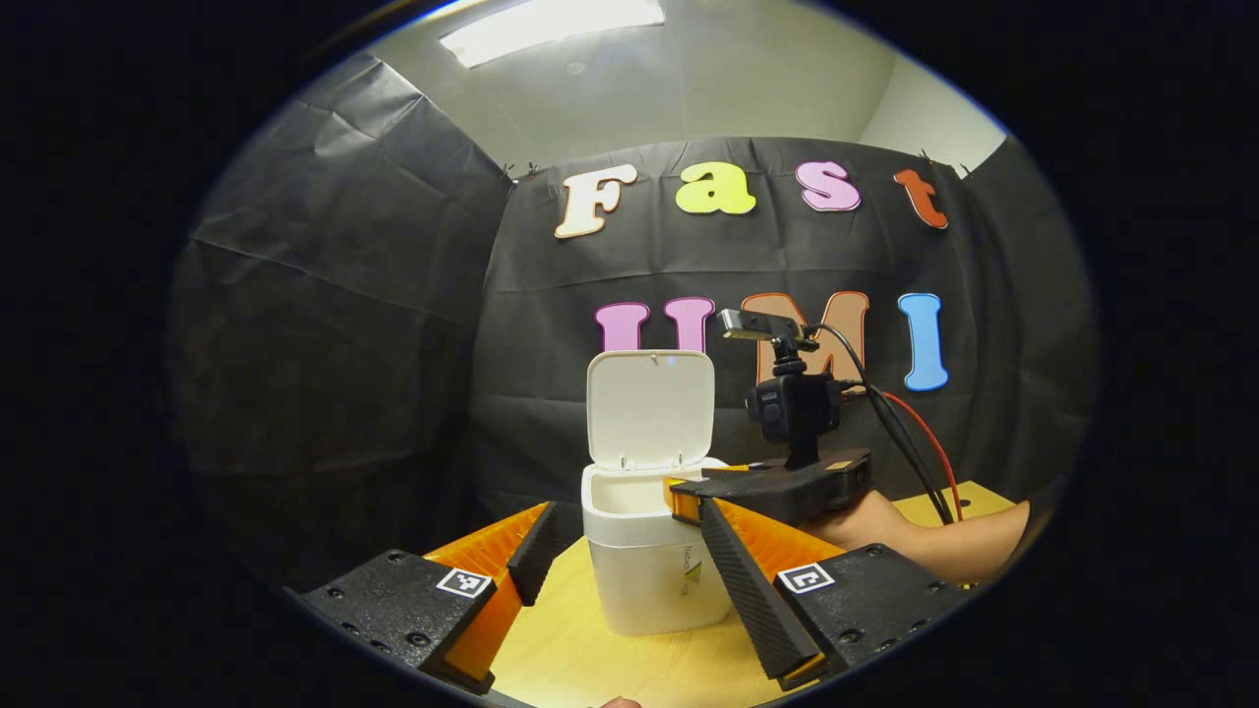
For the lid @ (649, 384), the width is 19 centimeters.
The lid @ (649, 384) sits 44 centimeters from the camera.
